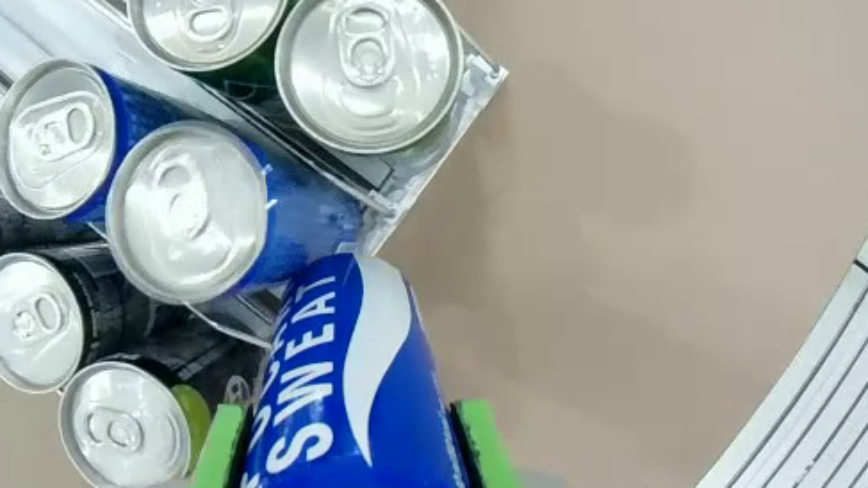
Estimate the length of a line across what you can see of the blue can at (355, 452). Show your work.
True size ≈ 4.4 cm
Edge pixels: (245, 452), (460, 452)
Apparent size = 460 - 245 = 215 px
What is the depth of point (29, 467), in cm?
35.7
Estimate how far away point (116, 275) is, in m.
0.237
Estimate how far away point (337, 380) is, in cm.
13.3
